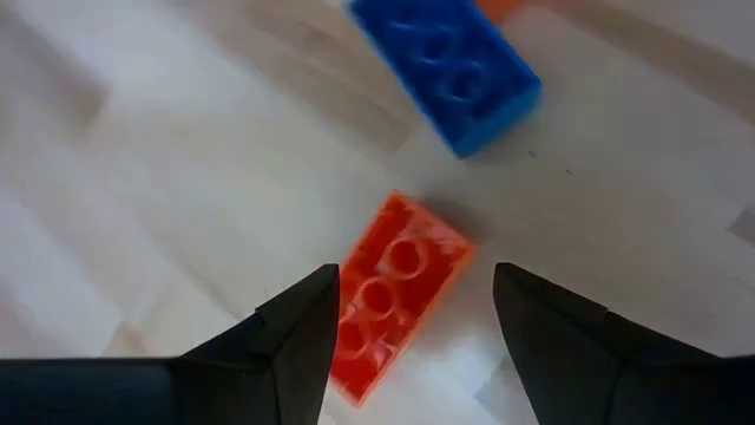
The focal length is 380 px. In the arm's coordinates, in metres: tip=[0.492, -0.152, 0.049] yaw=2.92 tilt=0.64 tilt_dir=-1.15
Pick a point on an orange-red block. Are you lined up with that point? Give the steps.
Orange-red block: at (389, 289)
Going straight down, the gripper lands at: (421, 283)
Error right in the picture ≈ -0.010 m
Error up in the picture ≈ -0.002 m
Picture right, in the arm's axes = (cos(yaw), sin(yaw)) = (cos(2.92), sin(2.92)) = (-0.976, 0.220)
Picture up, in the arm's axes = (-sin(yaw), cos(yaw)) = (-0.220, -0.976)
Move = error right * picture right + error up * picture up = -0.010 * (-0.976, 0.220) + (-0.002) * (-0.220, -0.976) = (0.010, 0.000) m
Target = tip + move = (0.492, -0.152) + (0.010, 0.000) = (0.502, -0.152) m
Length of the move = sqrt(0.010^2 + 0.000^2) = 0.010 m
Lined up (within 0.02 m)? 0.010 < 0.02, so yes
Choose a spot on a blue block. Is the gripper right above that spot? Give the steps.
Blue block: at (454, 59)
Going straight down, the gripper lands at: (421, 283)
Error right in the picture ≈ 0.013 m
Error up in the picture ≈ 0.066 m
Picture right, in the arm's axes = (cos(yaw), sin(yaw)) = (cos(2.92), sin(2.92)) = (-0.976, 0.220)
Picture up, in the arm's axes = (-sin(yaw), cos(yaw)) = (-0.220, -0.976)
Move = error right * picture right + error up * picture up = 0.013 * (-0.976, 0.220) + 0.066 * (-0.220, -0.976) = (-0.027, -0.062) m
Target = tip + move = (0.492, -0.152) + (-0.027, -0.062) = (0.465, -0.214) m
Length of the move = sqrt((-0.027)^2 + (-0.062)^2) = 0.068 m
Lined up (within 0.02 m)? 0.068 >= 0.02, so no
